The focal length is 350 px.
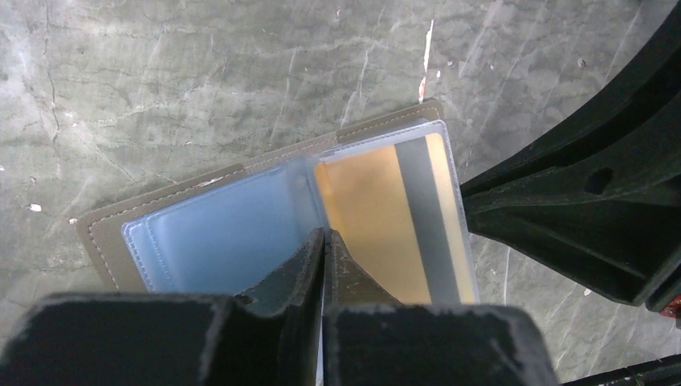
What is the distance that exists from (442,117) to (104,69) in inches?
5.76

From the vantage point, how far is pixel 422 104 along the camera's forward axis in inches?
6.75

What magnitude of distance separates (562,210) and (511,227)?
0.085 ft

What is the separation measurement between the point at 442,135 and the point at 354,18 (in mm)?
64

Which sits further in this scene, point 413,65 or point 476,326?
point 413,65

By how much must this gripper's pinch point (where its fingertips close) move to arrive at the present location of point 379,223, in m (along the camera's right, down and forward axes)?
(0.023, -0.006, -0.002)

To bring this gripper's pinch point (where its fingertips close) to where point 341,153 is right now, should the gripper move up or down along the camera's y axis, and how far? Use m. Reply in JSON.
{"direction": "up", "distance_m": 0.034}

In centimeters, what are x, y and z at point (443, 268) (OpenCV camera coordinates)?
(4.7, 3.3, 15.5)

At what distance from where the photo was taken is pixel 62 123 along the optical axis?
115mm

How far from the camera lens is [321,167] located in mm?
140

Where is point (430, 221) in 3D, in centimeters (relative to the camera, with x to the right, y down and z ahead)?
(3.9, 1.1, 14.9)

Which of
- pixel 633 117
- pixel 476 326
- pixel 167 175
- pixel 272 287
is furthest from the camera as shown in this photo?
pixel 167 175

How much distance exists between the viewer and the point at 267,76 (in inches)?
5.50

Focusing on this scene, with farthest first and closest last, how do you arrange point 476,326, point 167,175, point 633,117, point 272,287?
point 167,175
point 633,117
point 272,287
point 476,326

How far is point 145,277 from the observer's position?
130mm

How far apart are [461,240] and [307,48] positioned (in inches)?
4.15

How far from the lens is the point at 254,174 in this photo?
0.135 metres

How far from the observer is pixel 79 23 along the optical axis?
113 mm

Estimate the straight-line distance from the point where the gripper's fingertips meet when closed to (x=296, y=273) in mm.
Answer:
56

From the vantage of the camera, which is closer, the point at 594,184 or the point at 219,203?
the point at 594,184

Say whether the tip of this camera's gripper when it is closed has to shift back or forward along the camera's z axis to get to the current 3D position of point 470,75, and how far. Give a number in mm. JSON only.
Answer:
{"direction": "forward", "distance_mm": 32}

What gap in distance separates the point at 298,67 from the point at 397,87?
4.9 cm

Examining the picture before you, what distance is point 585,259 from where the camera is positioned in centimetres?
14.2

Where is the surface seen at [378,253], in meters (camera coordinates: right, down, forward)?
(0.017, 0.025, 0.151)

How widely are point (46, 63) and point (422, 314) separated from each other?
5.50 inches

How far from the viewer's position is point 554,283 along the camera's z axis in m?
0.235

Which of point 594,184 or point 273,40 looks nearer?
point 594,184
